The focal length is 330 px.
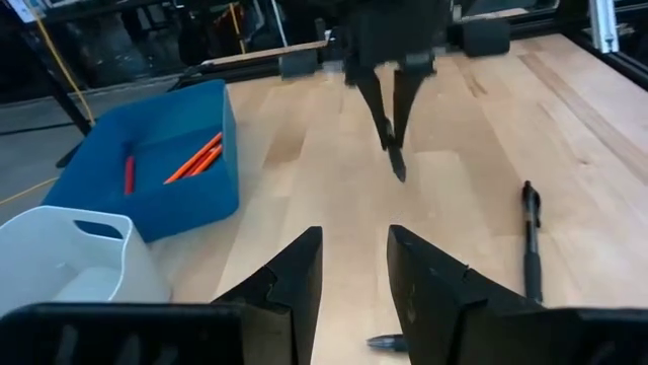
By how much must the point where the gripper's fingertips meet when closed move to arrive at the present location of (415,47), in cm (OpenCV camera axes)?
(5.1, -11.5, 11.6)

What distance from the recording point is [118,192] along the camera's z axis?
17.00 inches

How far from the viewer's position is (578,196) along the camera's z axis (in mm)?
291

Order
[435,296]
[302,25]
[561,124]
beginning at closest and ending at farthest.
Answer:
[435,296] < [561,124] < [302,25]

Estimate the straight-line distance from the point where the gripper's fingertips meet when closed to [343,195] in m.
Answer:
0.240

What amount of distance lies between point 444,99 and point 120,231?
41.9cm

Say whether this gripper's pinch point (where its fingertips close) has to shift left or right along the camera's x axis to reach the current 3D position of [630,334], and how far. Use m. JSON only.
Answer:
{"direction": "right", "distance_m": 0.022}

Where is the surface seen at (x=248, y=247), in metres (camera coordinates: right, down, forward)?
(-0.076, 0.060, 0.317)

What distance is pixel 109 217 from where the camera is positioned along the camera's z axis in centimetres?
26.5

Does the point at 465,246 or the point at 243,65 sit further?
the point at 243,65

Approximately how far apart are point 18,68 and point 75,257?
4141 millimetres

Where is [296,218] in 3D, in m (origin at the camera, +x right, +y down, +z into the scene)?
(-0.032, 0.033, 0.336)

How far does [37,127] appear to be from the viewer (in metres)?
2.963

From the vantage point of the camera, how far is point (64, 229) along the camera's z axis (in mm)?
296

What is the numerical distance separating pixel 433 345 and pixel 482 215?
252mm

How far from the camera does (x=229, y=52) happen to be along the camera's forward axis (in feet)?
7.069

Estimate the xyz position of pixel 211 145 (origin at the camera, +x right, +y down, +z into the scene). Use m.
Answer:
(-0.165, -0.057, 0.467)

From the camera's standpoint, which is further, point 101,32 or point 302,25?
point 101,32

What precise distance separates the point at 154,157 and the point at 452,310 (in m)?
0.514

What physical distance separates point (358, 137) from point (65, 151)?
116.36 inches

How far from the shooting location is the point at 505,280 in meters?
0.245

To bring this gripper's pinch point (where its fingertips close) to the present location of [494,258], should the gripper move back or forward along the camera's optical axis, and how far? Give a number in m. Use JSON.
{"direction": "forward", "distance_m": 0.151}

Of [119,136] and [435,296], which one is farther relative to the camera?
[119,136]

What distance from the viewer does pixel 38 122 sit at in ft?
9.976

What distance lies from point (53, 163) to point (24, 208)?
1.754ft

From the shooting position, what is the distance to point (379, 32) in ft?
0.735

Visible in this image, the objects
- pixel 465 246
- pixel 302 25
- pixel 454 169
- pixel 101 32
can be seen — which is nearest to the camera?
pixel 465 246
